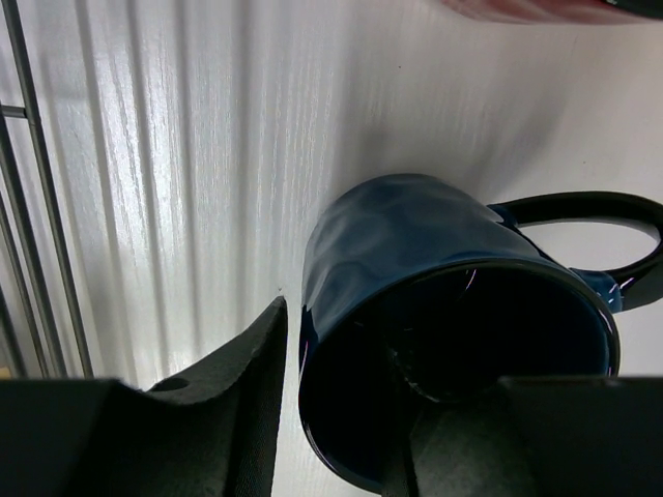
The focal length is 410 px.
Which is nearer in depth, point (570, 255) or point (394, 113)? Reply in plain English.
Answer:
Closer: point (394, 113)
Of point (539, 35) and point (107, 397), which is a longer way from the camera? Reply in plain English.
Answer:
Point (539, 35), I'd say.
What distance separates point (341, 76) from the camera? Reply in plain English.
Answer:
0.150 m, roughly.
